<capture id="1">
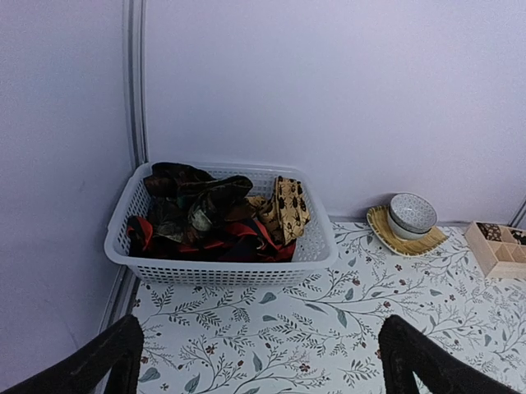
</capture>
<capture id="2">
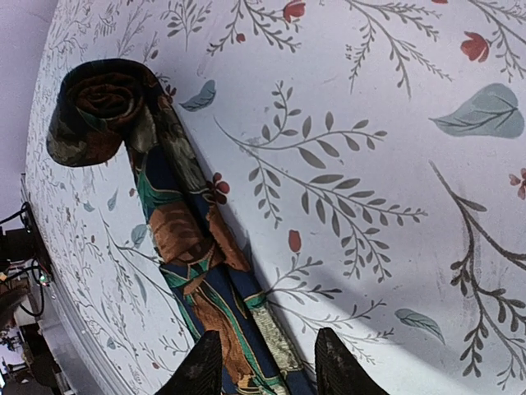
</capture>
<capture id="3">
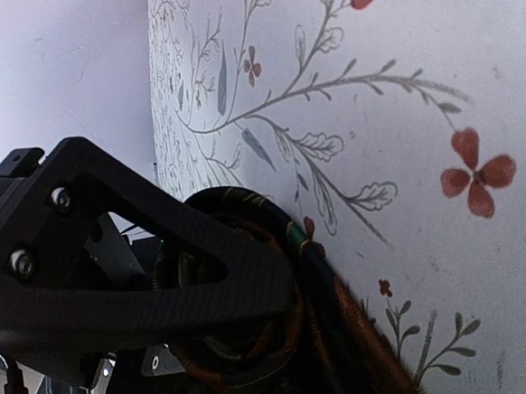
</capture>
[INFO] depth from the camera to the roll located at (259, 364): 2.9 inches
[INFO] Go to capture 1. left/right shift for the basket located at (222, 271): left 2.0 inches
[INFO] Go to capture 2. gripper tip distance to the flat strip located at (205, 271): 1.9 inches
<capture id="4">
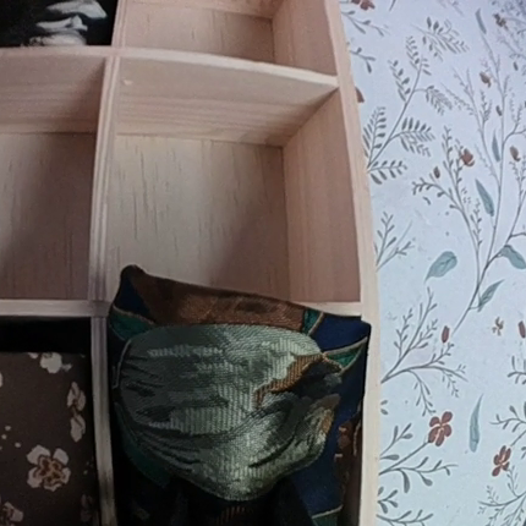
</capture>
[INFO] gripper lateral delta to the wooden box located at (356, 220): right 1.5 inches
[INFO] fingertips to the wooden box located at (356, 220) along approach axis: 2.2 inches
